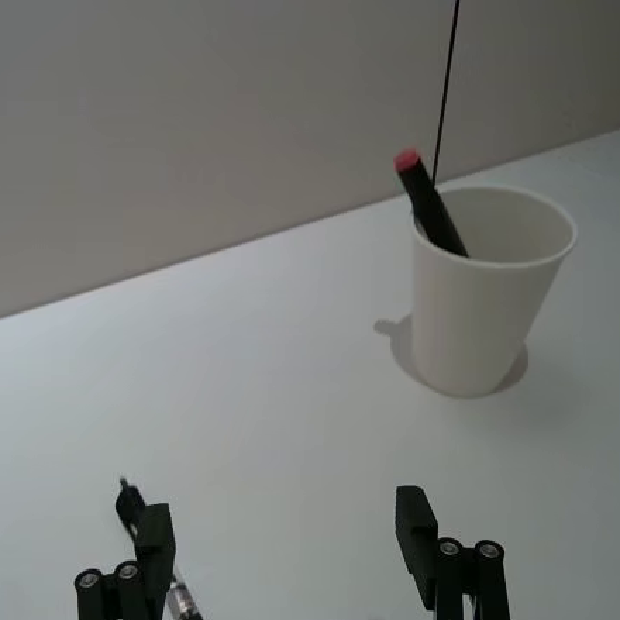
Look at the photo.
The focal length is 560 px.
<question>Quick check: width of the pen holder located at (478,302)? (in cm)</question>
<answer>8.5 centimetres</answer>
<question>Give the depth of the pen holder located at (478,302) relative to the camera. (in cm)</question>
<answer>33.5 centimetres</answer>
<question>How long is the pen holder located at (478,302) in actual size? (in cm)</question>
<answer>14.5 centimetres</answer>
